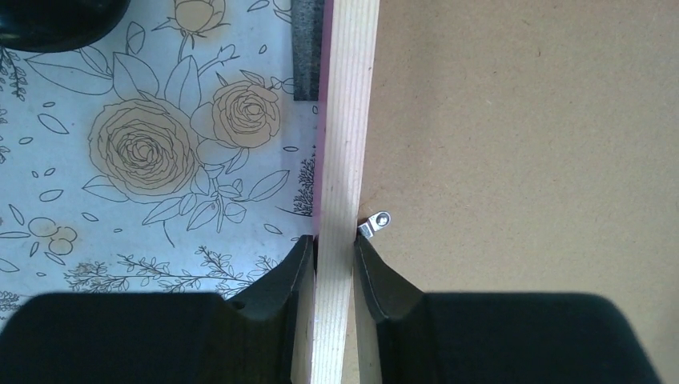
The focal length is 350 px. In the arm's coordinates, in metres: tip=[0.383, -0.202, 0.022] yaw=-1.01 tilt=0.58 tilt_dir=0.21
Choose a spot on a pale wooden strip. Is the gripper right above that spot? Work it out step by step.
Pale wooden strip: at (335, 234)
Going straight down, the gripper lands at: (331, 229)
Gap right in the image ≈ -0.003 m
Gap up in the image ≈ 0.010 m
Image right, in the arm's axes = (cos(yaw), sin(yaw)) = (cos(-1.01), sin(-1.01)) = (0.532, -0.847)
Image up, in the arm's axes = (-sin(yaw), cos(yaw)) = (0.847, 0.532)
Move = gap right × image right + gap up × image up = -0.003 × (0.532, -0.847) + 0.010 × (0.847, 0.532) = (0.007, 0.008) m
New position = tip + move = (0.383, -0.202) + (0.007, 0.008) = (0.390, -0.194) m
Distance to move = √(0.007² + 0.008²) = 0.011 m
Lined up (within 0.02 m)? 0.011 < 0.02, so yes
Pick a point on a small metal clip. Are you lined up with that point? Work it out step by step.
Small metal clip: at (378, 220)
Going straight down, the gripper lands at: (331, 229)
Gap right in the image ≈ 0.022 m
Gap up in the image ≈ 0.004 m
Image right, in the arm's axes = (cos(yaw), sin(yaw)) = (cos(-1.01), sin(-1.01)) = (0.532, -0.847)
Image up, in the arm's axes = (-sin(yaw), cos(yaw)) = (0.847, 0.532)
Move = gap right × image right + gap up × image up = 0.022 × (0.532, -0.847) + 0.004 × (0.847, 0.532) = (0.015, -0.017) m
New position = tip + move = (0.383, -0.202) + (0.015, -0.017) = (0.398, -0.219) m
Distance to move = √(0.015² + (-0.017)²) = 0.023 m
Lined up (within 0.02 m)? 0.023 ≥ 0.02, so no
